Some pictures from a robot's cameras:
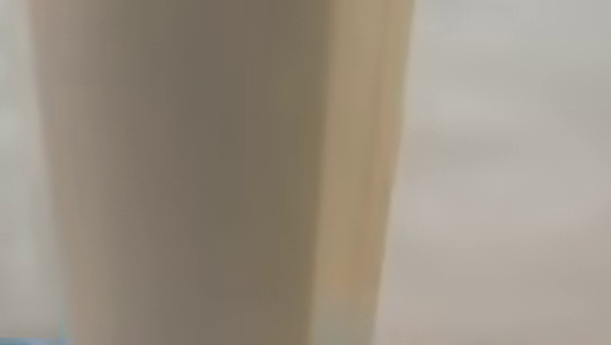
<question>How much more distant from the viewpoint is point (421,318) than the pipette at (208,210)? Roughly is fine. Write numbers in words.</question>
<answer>Forty-four centimetres</answer>
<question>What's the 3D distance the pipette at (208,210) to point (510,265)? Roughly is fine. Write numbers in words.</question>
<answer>Forty-four centimetres</answer>
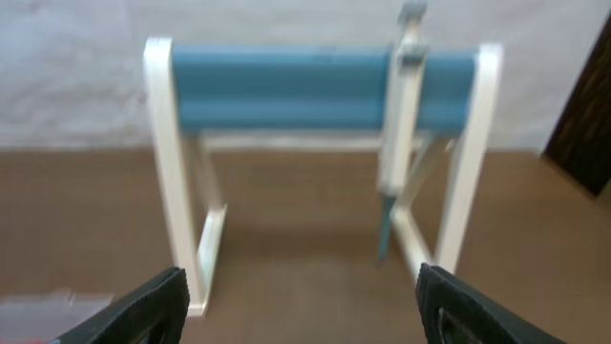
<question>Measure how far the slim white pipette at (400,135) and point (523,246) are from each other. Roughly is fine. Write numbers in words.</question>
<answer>Thirty-three centimetres</answer>
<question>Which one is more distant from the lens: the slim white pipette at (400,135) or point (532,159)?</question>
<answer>Point (532,159)</answer>
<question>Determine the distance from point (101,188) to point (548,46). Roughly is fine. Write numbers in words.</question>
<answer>Eighty-two centimetres</answer>
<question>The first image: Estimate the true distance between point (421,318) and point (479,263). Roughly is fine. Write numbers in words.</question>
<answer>Five centimetres</answer>
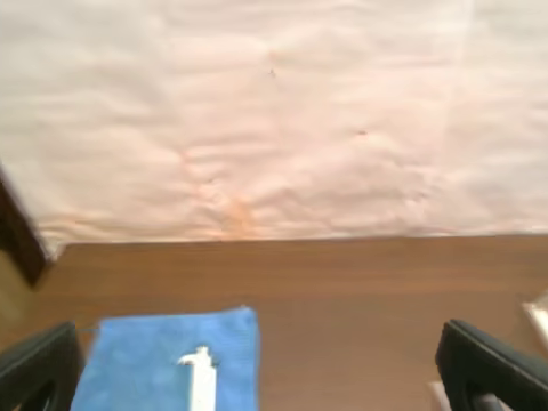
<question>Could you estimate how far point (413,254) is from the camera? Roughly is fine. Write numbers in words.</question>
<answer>Seventy-nine centimetres</answer>
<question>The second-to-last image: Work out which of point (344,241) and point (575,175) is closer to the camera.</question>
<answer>Point (344,241)</answer>
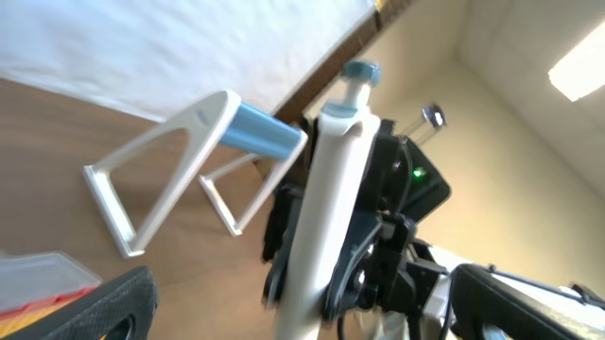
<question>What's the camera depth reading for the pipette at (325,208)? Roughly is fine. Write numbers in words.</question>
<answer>Thirteen centimetres</answer>
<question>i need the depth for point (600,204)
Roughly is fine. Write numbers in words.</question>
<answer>Three hundred twenty-three centimetres</answer>
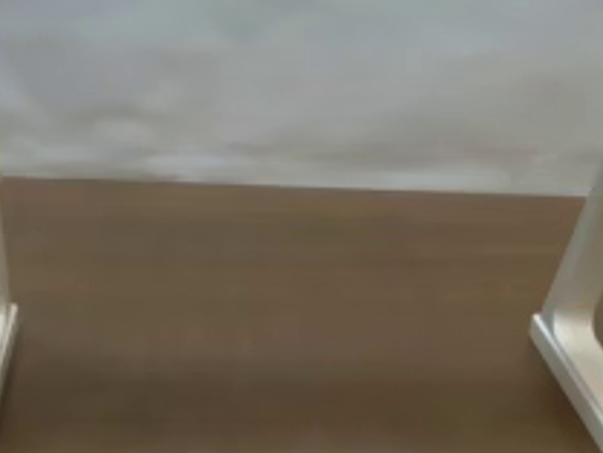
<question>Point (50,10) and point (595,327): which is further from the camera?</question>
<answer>Point (50,10)</answer>
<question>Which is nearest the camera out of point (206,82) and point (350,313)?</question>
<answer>Point (350,313)</answer>
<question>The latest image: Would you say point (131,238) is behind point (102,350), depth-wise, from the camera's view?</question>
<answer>Yes</answer>
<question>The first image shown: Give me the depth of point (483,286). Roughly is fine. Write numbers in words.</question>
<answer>Forty-eight centimetres</answer>
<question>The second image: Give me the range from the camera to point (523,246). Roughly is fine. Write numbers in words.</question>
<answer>Forty-five centimetres</answer>
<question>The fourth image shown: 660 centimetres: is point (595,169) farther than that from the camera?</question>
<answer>No</answer>
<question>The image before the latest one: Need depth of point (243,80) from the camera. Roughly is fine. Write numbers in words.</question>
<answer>Eighty-eight centimetres</answer>
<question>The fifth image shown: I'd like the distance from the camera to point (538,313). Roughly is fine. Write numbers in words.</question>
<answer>Fifty-one centimetres</answer>
